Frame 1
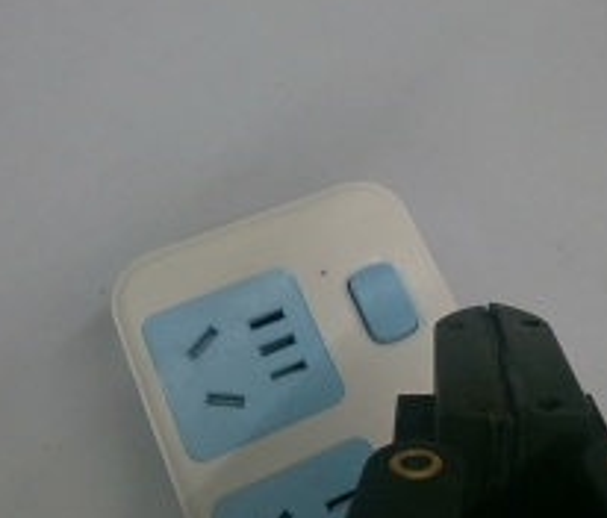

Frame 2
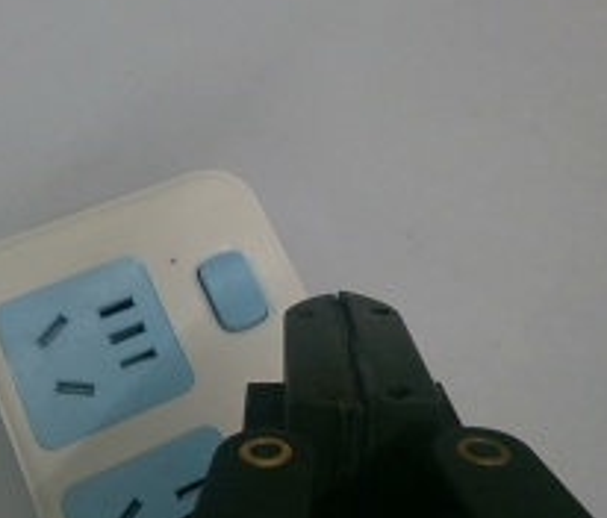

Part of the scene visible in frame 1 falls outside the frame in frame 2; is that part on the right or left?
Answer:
left
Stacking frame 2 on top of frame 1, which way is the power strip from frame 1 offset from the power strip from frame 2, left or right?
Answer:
right
